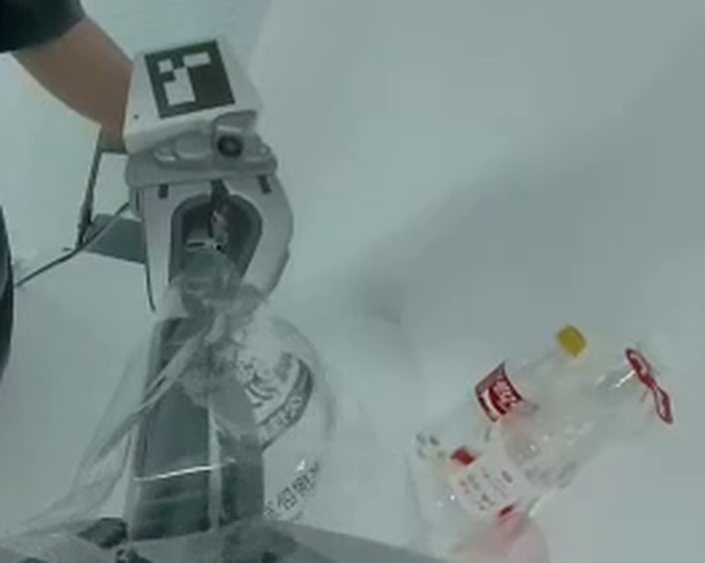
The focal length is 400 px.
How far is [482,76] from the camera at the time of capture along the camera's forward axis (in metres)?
0.62

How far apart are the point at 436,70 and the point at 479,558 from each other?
0.70 metres

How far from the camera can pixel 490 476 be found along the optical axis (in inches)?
15.70

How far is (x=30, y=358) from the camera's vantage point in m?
0.32

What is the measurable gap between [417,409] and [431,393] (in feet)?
0.11

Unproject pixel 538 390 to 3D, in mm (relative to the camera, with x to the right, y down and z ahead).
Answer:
(204, 111, 448)

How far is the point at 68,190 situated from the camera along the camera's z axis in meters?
1.02

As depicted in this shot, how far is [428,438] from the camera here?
564 mm

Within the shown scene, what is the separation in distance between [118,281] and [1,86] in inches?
35.55

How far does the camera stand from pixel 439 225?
2.200 feet

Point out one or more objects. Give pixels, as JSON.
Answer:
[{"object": "bagged footwear", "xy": [182, 444]}]

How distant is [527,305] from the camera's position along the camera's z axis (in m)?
0.51

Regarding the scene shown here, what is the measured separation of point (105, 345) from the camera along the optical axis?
391 mm

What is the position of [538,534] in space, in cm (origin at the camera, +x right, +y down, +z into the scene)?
(21.6, 25.5, 40.4)

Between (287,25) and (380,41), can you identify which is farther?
(287,25)

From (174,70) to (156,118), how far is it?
0.124 feet

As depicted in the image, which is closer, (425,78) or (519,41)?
(519,41)

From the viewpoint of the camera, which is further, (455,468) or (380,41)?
(380,41)
